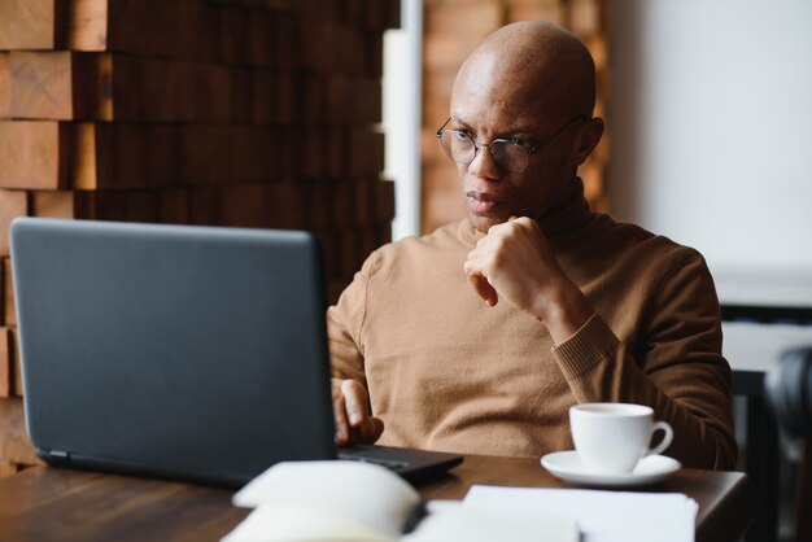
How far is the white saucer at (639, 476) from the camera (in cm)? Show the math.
Edges: (539, 461), (681, 467)
Real size ≈ 13.5 cm
Size in the image = √((681 − 539)² + (467 − 461)²) = 142 px
Focal length ≈ 2140 px
Distance = focal length × real size / size in the image = 2140 × 13.5 / 142 = 203.5 cm
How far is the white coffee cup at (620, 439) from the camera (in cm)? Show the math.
Edges: (571, 436), (673, 436)
Real size ≈ 9.7 cm
Size in the image = 673 − 571 = 102 px
Distance = focal length × real size / size in the image = 2140 × 9.7 / 102 = 203.5 cm
